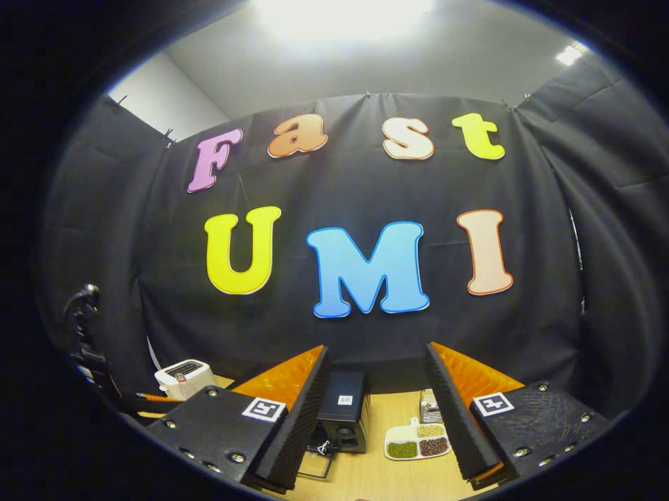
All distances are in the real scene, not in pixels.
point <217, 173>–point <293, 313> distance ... 692mm
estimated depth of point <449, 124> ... 669mm
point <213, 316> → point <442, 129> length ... 1162mm
